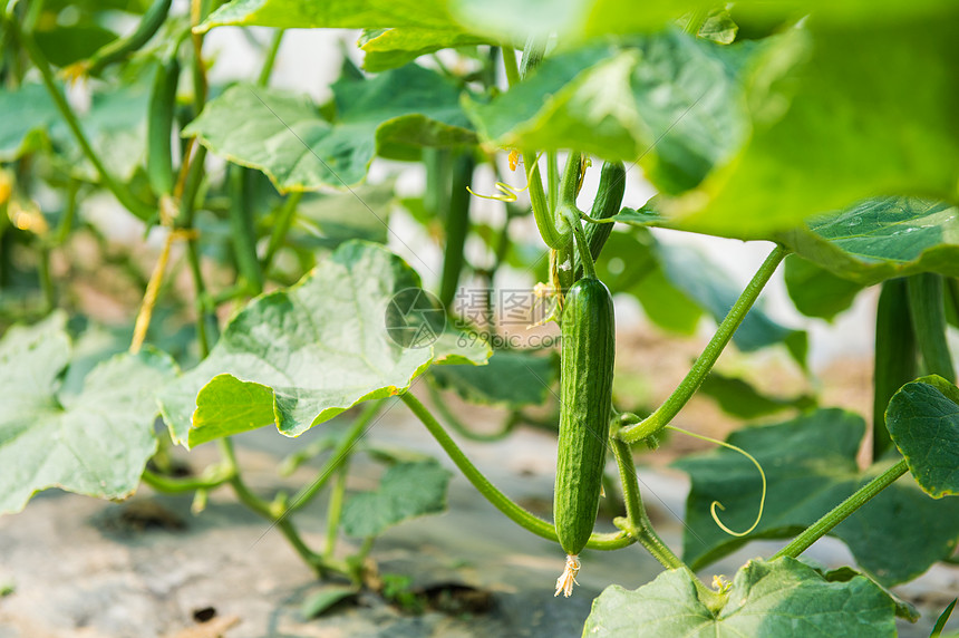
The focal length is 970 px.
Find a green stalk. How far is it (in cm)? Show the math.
Pixel: (494, 492)
Opposite edges: (400, 396), (619, 548)
Span in pixels = √((619 − 400)² + (548 − 396)²) = 267 px
Actual span ≈ 14.3 cm
Depth = focal length × actual span ÷ span in pixels = 970 × 14.3 ÷ 267 = 52.0 cm
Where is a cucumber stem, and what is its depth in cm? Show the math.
Pixel: (706, 354)
Opposite edges: (635, 441), (786, 249)
Span in pixels = √((786 − 635)² + (441 − 249)²) = 244 px
Actual span ≈ 11.7 cm
Depth = focal length × actual span ÷ span in pixels = 970 × 11.7 ÷ 244 = 46.5 cm
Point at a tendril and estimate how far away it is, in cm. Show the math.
Pixel: (717, 502)
Opposite edges: (707, 436), (753, 529)
Span in pixels = √((753 − 707)² + (529 − 436)²) = 104 px
Actual span ≈ 6.6 cm
Depth = focal length × actual span ÷ span in pixels = 970 × 6.6 ÷ 104 = 61.6 cm
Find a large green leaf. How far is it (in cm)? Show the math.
Pixel: (304, 353)
Opposite edges: (168, 422), (418, 286)
Span in pixels = √((418 − 168)² + (422 − 286)²) = 285 px
Actual span ≈ 17.8 cm
Depth = focal length × actual span ÷ span in pixels = 970 × 17.8 ÷ 285 = 60.6 cm
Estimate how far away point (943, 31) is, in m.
0.316
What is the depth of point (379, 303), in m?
0.630
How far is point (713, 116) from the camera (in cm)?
36.7
